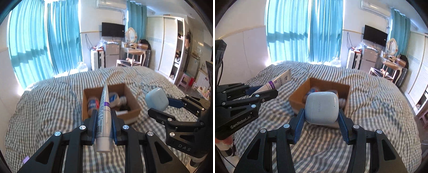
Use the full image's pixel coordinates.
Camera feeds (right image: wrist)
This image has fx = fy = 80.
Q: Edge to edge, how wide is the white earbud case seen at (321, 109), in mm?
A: Measured across, the white earbud case seen at (321, 109) comes to 47 millimetres.
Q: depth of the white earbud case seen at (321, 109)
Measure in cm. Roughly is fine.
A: From where the picture was taken, the white earbud case seen at (321, 109) is about 11 centimetres away.
